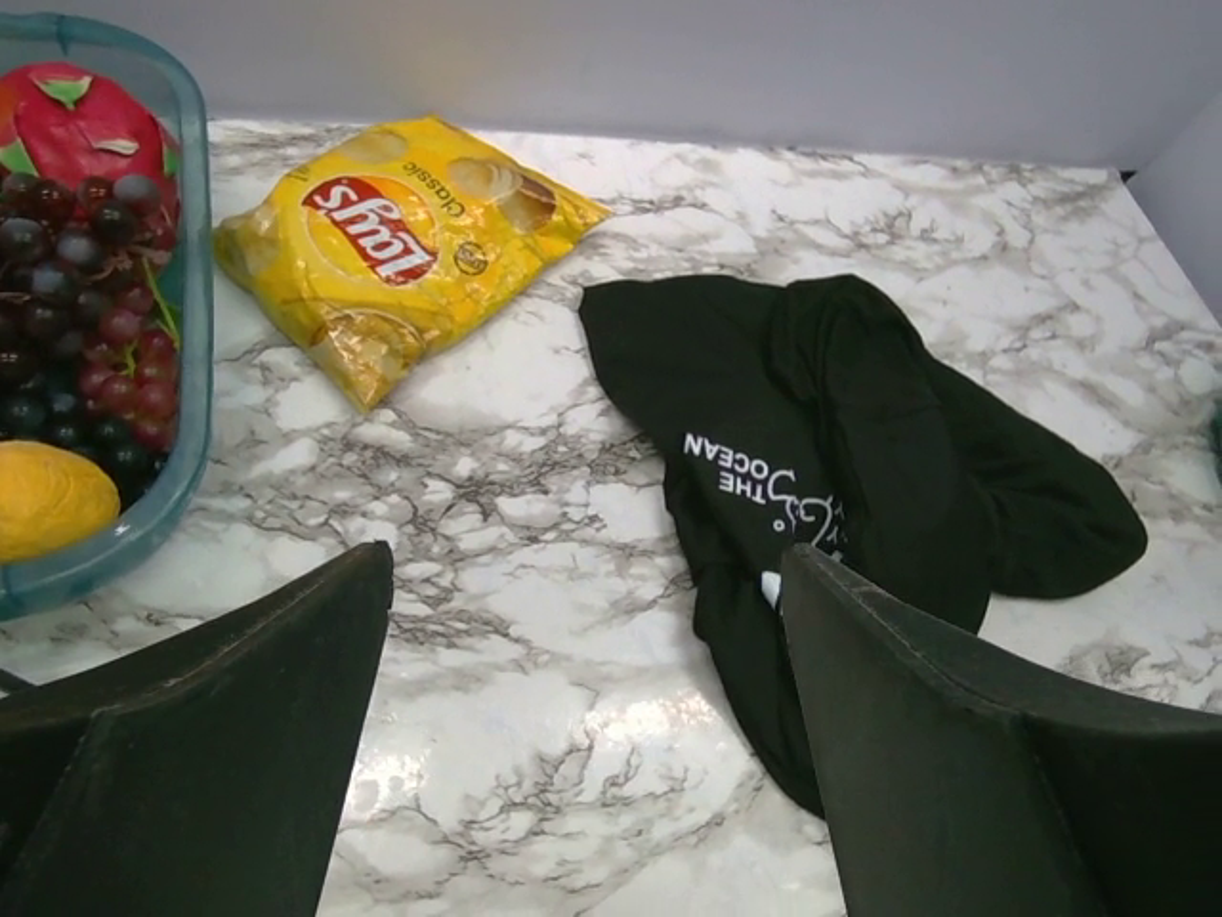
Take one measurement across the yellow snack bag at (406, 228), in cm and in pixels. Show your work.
True size ≈ 15.6 cm
Opposite edges: (342, 144), (479, 323)
Size in pixels = sqrt((479 - 342)^2 + (323 - 144)^2) = 225 px
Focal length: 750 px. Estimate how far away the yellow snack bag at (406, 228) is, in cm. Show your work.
Depth = focal length * true size / size in pixels = 750 * 15.6 / 225 = 52.0 cm
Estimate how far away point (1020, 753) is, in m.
0.063
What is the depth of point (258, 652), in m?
0.095
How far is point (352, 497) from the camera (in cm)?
43.9
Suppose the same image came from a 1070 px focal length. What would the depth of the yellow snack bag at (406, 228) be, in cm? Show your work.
Depth = focal length * true size / size in pixels = 1070 * 15.6 / 225 = 74.2 cm
